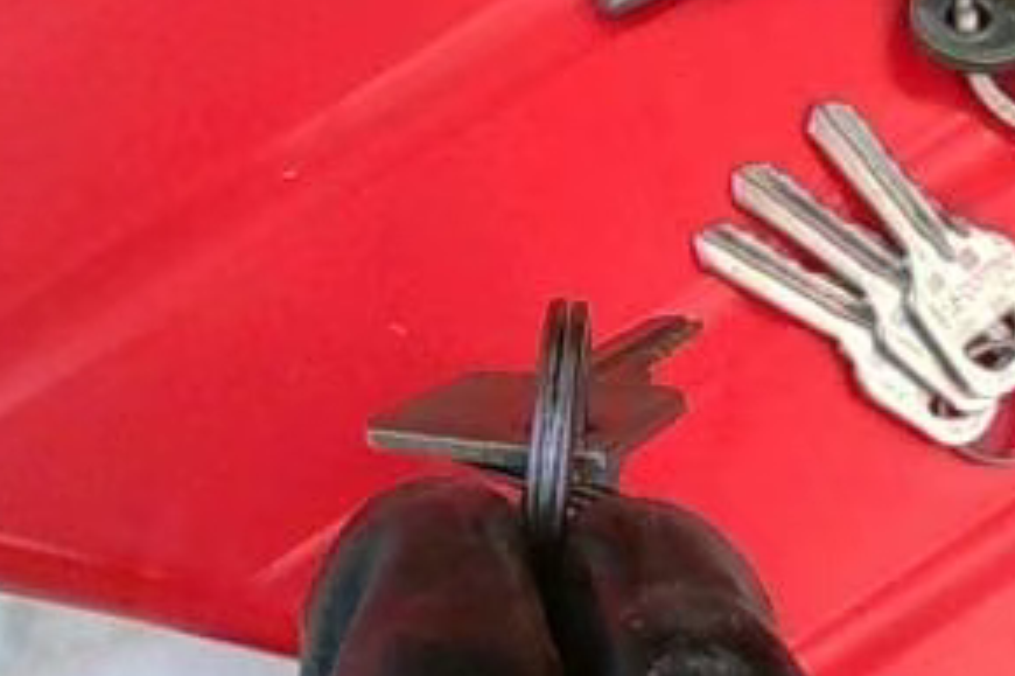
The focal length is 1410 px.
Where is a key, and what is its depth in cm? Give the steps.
Pixel: (736, 253)
Endpoints: (713, 228), (978, 440)
Size in the image = √((978 - 713)² + (440 - 228)²) = 339 px
True size ≈ 4.7 cm
Depth = focal length · true size / size in the image = 1410 · 4.7 / 339 = 19.5 cm
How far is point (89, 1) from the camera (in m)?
0.199
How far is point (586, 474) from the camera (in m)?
0.108
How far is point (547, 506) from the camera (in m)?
0.099
